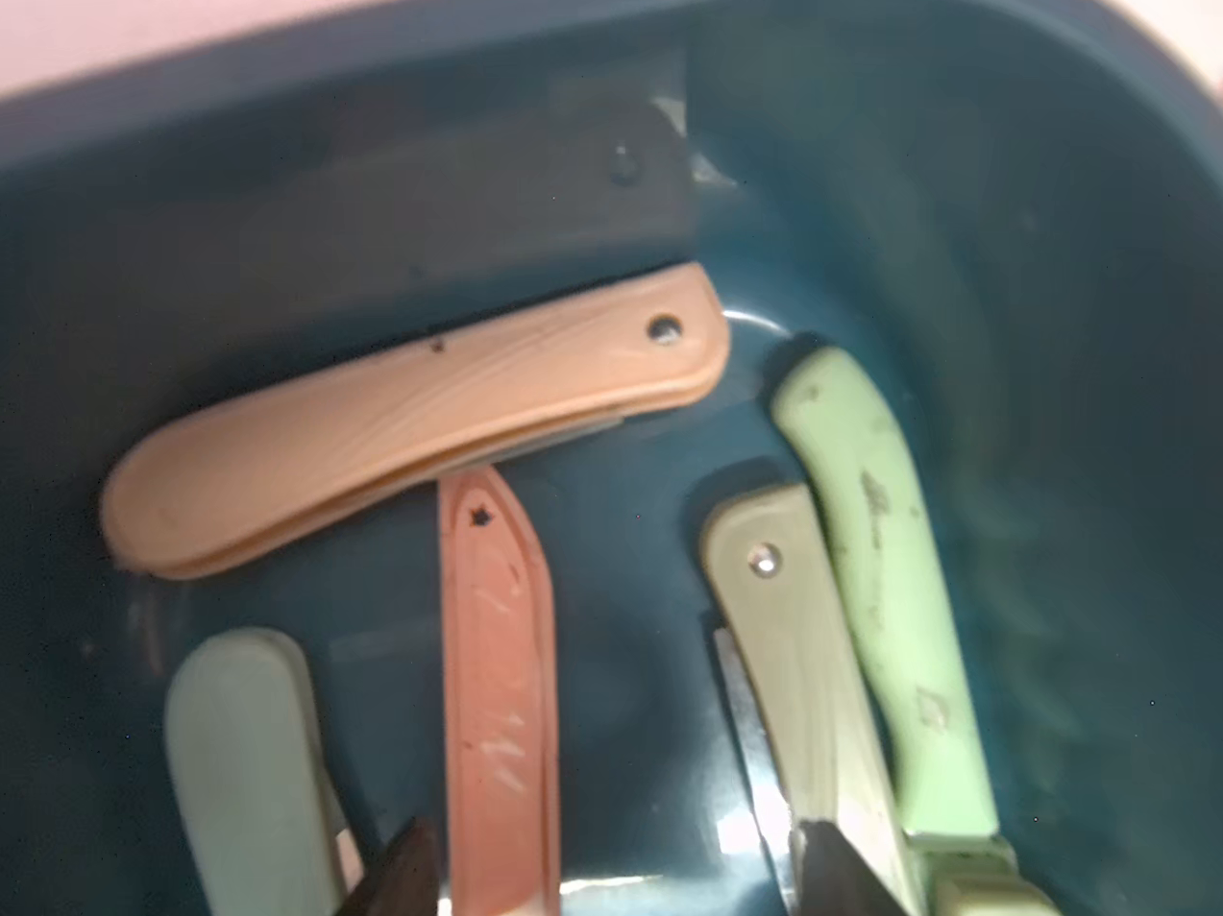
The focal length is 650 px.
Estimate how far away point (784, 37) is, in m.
0.064
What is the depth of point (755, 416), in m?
0.118
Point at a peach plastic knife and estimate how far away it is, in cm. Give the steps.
Pixel: (497, 582)
Edge pixels: (447, 773), (556, 770)
Apparent span = sqrt((556 - 447)^2 + (773 - 770)^2) = 109 px
Physical span ≈ 1.8 cm
Distance = focal length * physical span / apparent span = 650 * 1.8 / 109 = 10.7 cm
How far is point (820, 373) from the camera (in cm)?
11.1
